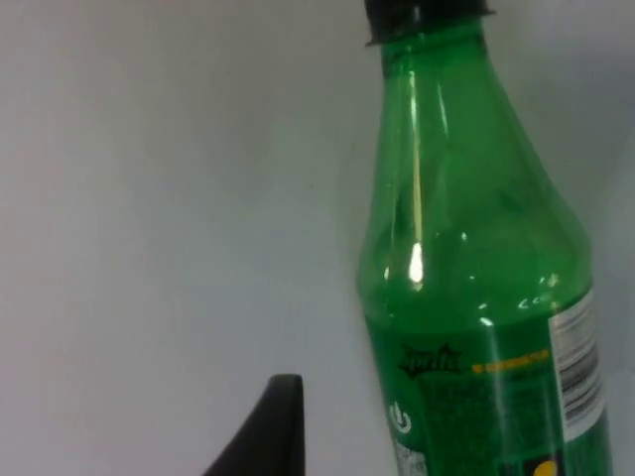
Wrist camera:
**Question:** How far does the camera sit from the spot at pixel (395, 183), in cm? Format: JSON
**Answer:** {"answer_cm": 16.2}

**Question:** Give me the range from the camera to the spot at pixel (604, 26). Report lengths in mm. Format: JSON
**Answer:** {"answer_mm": 183}

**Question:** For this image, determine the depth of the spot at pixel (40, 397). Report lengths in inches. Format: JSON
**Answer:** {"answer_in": 8.2}

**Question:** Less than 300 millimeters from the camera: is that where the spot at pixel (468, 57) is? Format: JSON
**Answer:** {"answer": true}

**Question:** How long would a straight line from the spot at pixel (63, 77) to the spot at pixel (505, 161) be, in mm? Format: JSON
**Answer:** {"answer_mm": 132}

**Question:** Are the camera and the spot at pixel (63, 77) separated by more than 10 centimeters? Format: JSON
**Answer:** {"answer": true}

